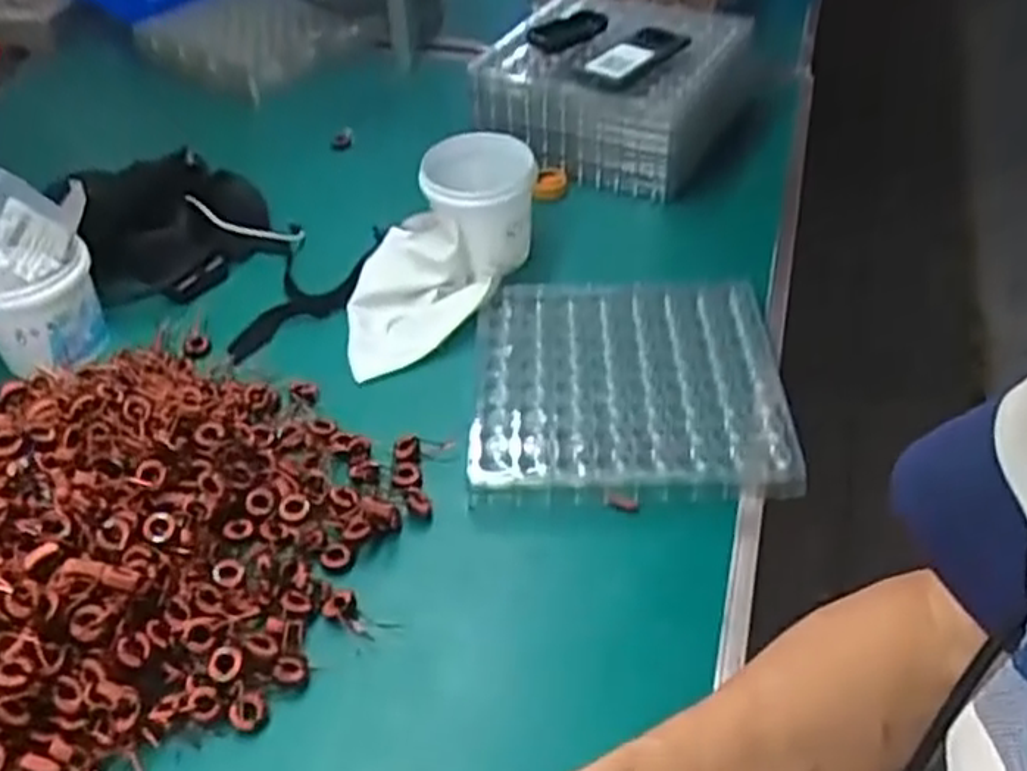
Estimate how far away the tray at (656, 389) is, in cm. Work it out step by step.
Endpoints: (466, 457), (805, 461)
Physical span ≈ 33.3 cm
Apparent span = sqrt((805 - 466)^2 + (461 - 457)^2) = 339 px
Focal length ≈ 930 px
Depth = focal length * physical span / apparent span = 930 * 33.3 / 339 = 91.4 cm
